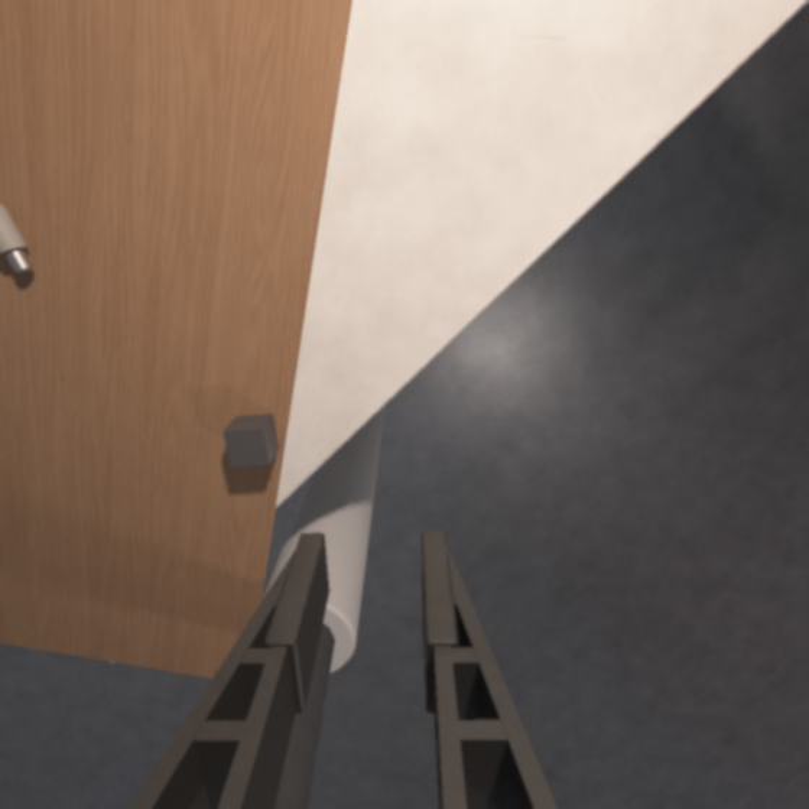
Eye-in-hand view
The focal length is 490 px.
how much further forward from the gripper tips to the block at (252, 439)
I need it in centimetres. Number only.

21

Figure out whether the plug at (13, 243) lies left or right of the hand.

left

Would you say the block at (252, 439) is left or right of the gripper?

left

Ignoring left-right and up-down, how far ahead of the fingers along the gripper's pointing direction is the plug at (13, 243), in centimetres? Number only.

22

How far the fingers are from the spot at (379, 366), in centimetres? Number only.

24

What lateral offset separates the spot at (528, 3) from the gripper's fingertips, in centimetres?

right 8

